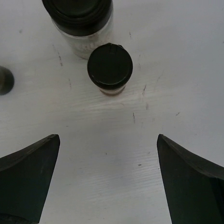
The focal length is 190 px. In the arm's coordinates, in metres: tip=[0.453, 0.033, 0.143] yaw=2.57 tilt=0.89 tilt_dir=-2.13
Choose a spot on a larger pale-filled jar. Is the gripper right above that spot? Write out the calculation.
Larger pale-filled jar: pixel (78, 21)
Where the gripper would land: (112, 130)
Gap right in the image ≈ -0.028 m
Gap up in the image ≈ 0.103 m
Image right, in the arm's axes = (cos(yaw), sin(yaw)) = (cos(2.57), sin(2.57)) = (-0.841, 0.541)
Image up, in the arm's axes = (-sin(yaw), cos(yaw)) = (-0.541, -0.841)
Move = gap right × image right + gap up × image up = -0.028 × (-0.841, 0.541) + 0.103 × (-0.541, -0.841) = (-0.032, -0.102) m
Goal = tip + move = (0.453, 0.033) + (-0.032, -0.102) = (0.421, -0.069) m
Distance to move = √((-0.032)² + (-0.102)²) = 0.107 m
Lined up (within 0.02 m)? 0.107 ≥ 0.02, so no
